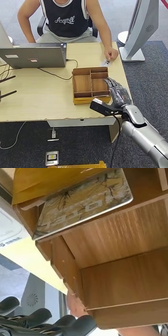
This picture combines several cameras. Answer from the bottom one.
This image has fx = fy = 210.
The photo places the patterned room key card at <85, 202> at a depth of 4.8 inches.
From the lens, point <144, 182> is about 6.3 inches away.
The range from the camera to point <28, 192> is 6.2 inches.
